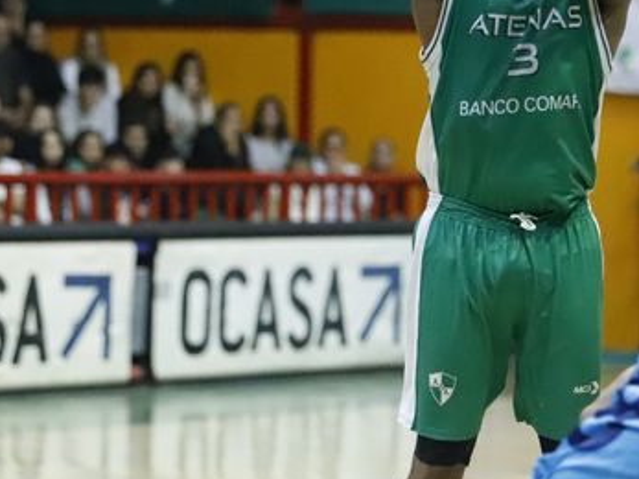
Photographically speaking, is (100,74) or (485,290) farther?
(100,74)

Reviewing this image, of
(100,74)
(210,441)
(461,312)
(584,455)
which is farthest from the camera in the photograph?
(100,74)

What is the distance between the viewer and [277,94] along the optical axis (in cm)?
2088

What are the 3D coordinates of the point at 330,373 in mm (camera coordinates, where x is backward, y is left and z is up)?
(-16449, -73, -876)

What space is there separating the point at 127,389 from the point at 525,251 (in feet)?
28.9

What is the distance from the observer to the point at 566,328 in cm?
674

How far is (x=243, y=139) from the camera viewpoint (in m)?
18.3

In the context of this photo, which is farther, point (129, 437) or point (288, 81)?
point (288, 81)

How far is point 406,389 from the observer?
678cm

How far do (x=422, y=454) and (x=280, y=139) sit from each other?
483 inches

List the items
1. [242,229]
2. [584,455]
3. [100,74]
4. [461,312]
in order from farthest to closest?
[100,74], [242,229], [461,312], [584,455]

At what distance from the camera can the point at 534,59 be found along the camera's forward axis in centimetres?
673

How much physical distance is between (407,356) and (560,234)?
53 cm

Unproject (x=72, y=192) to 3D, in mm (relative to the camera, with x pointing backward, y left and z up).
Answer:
(-15504, 1519, 291)

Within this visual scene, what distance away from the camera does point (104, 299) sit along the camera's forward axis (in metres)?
15.0

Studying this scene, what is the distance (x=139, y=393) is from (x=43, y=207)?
126 centimetres

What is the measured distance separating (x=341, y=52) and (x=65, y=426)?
7769 millimetres

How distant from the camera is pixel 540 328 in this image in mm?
6739

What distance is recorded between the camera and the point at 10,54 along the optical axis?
63.0 feet

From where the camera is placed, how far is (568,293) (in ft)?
22.1

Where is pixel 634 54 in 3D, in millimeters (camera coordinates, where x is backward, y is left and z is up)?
(-18846, -2389, 1404)

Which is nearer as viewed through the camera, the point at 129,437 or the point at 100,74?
the point at 129,437

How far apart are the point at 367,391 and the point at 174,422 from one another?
2.27 m
